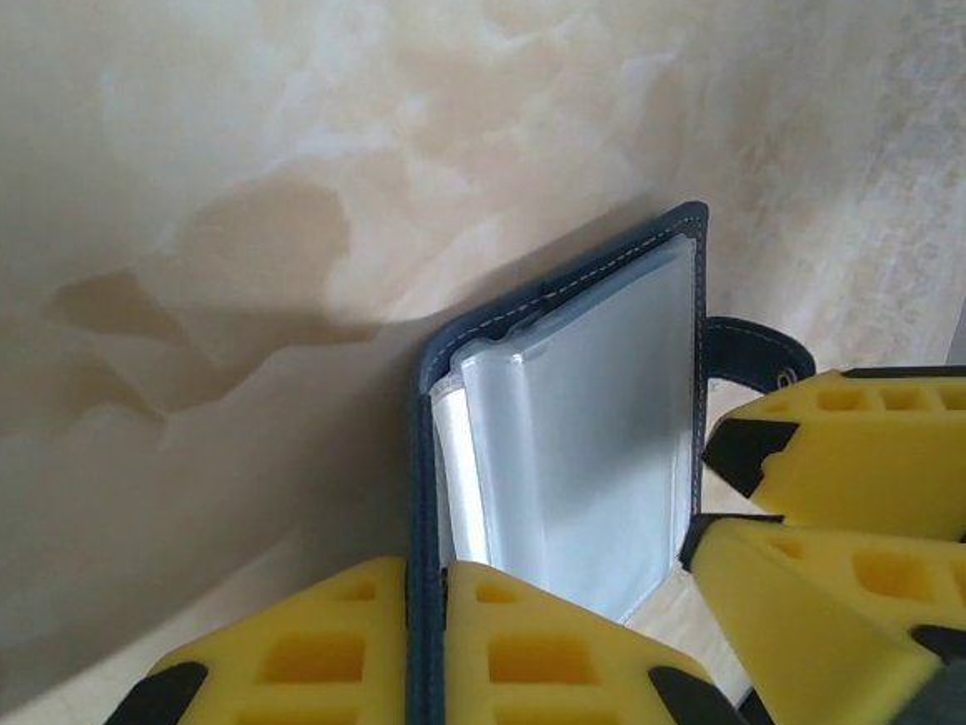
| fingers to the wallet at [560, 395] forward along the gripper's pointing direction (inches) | 1.7 |
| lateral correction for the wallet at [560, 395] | right |
